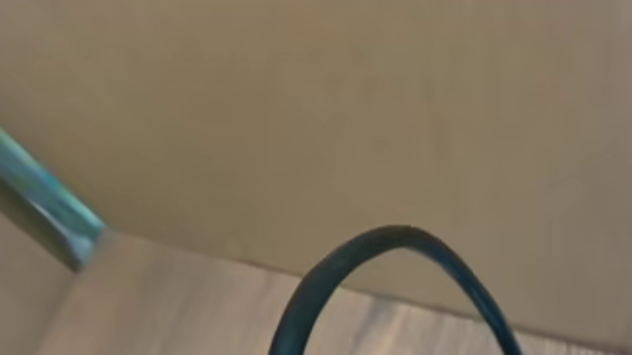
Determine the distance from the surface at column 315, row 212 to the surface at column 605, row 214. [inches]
approx. 9.0 inches

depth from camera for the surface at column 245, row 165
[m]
approx. 0.506 meters

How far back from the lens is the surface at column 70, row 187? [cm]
approx. 71.9 centimeters

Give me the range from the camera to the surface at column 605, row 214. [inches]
approx. 15.4 inches

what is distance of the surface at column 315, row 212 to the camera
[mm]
approx. 534 millimeters

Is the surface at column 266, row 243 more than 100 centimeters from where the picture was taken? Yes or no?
no

